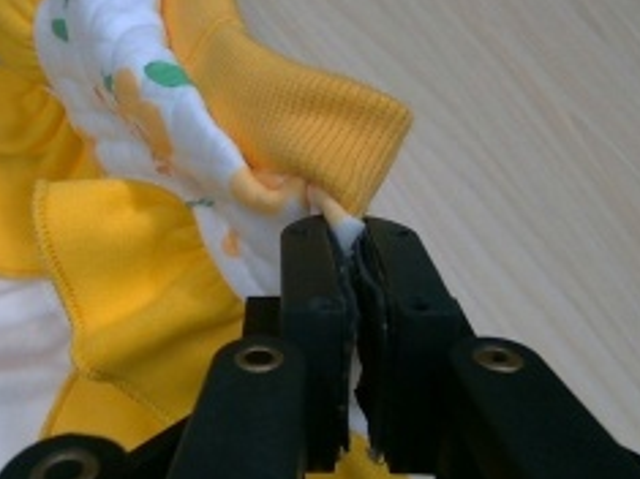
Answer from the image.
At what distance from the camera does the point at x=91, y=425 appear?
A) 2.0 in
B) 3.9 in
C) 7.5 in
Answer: C) 7.5 in
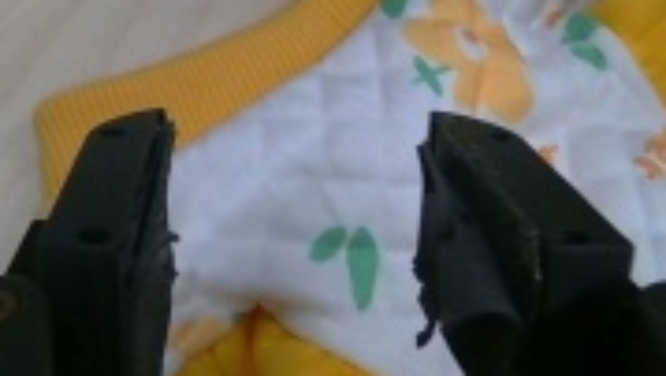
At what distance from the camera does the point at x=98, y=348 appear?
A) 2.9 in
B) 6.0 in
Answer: A) 2.9 in
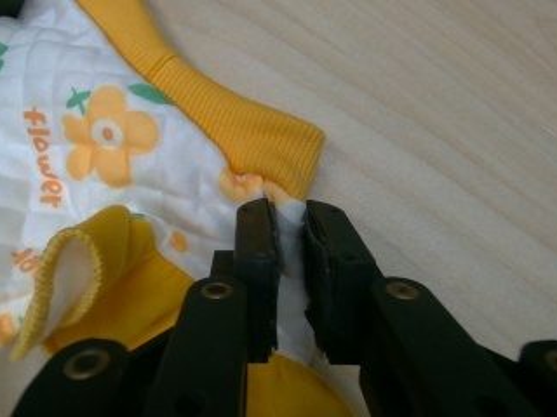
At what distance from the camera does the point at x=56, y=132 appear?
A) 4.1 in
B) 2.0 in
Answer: A) 4.1 in
